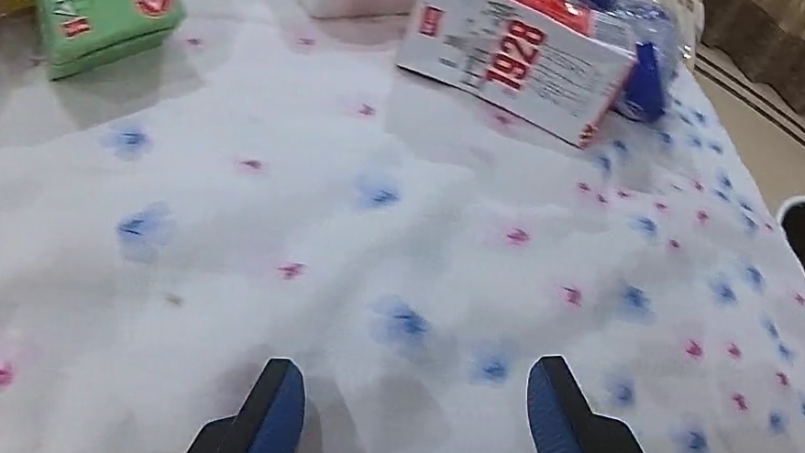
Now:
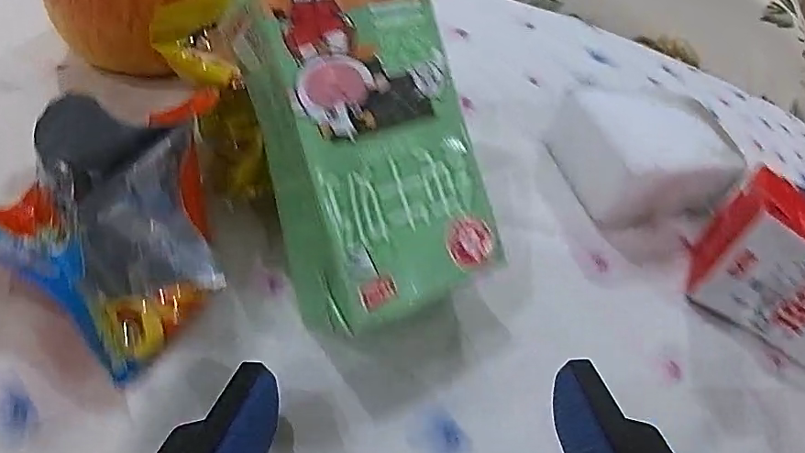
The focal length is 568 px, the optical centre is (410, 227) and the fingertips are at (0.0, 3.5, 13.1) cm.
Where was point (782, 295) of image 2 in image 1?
[486, 51]
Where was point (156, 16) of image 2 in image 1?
out of view
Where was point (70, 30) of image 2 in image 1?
out of view
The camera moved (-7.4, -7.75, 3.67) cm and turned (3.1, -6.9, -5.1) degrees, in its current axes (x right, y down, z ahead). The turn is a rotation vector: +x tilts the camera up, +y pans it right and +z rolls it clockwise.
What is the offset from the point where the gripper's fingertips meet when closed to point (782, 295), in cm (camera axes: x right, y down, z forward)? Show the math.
Match in image 1: (486, 51)
Lens distortion: too large to triangulate
Depth by eye ≈ 16.7 cm
Right of the camera ≈ 13.1 cm
Down from the camera ≈ 2.4 cm
From the fingertips = (right, down, depth) - fingertips = (13.1, 2.4, 16.7) - (0.0, 3.5, 13.1) = (13.1, -1.1, 3.6) cm
If I closed now, would that point be between the fingertips? no
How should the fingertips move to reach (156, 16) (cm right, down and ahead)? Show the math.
Match in image 1: out of view, so can't triangulate
Depth by eye ≈ 13.6 cm
Right of the camera ≈ -6.9 cm
Down from the camera ≈ -5.7 cm
From the fingertips = (right, down, depth) - fingertips = (-6.9, -5.7, 13.6) - (0.0, 3.5, 13.1) = (-6.9, -9.2, 0.5) cm
If I closed now, would that point be between the fingertips? no
